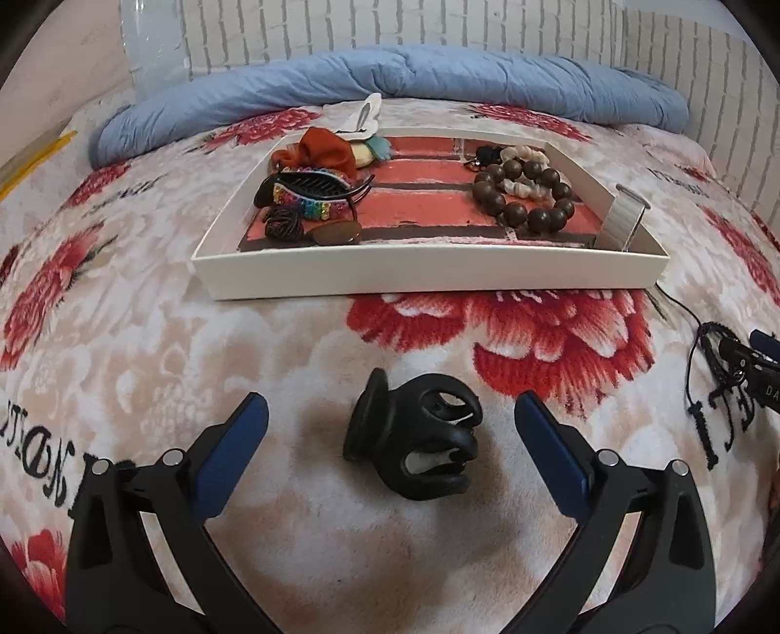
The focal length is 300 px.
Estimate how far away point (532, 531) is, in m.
0.087
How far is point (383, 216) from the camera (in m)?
0.224
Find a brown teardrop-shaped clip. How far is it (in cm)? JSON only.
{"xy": [340, 232], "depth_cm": 20.2}
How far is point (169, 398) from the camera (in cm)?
12.6
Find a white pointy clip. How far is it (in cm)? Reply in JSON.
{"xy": [361, 126], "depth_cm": 29.0}
